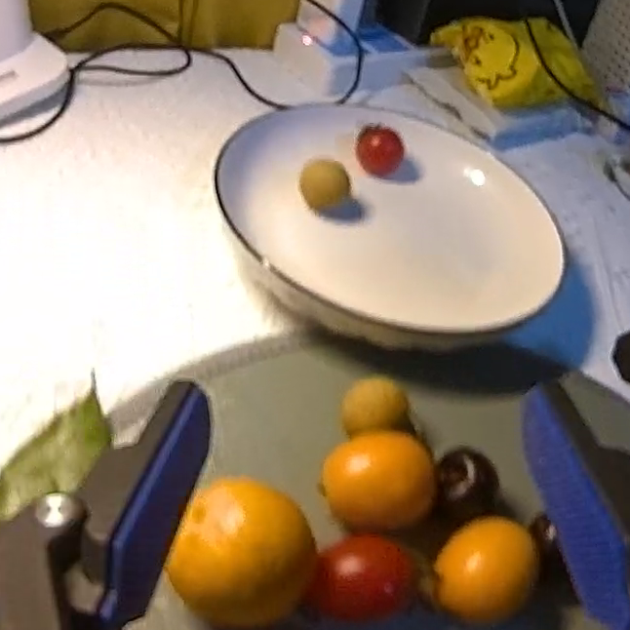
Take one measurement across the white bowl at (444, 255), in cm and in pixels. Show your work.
Physical size: about 17.0 cm
Edge pixels: (215, 172), (559, 287)
Size in pixels = sqrt((559 - 215)^2 + (287 - 172)^2) = 363 px
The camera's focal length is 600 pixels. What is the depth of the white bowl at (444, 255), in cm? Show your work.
Depth = focal length * physical size / size in pixels = 600 * 17.0 / 363 = 28.1 cm
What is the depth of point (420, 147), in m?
0.356
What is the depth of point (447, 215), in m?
0.334
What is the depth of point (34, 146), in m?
0.292
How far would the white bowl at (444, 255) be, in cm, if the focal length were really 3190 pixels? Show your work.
Depth = focal length * physical size / size in pixels = 3190 * 17.0 / 363 = 149.4 cm
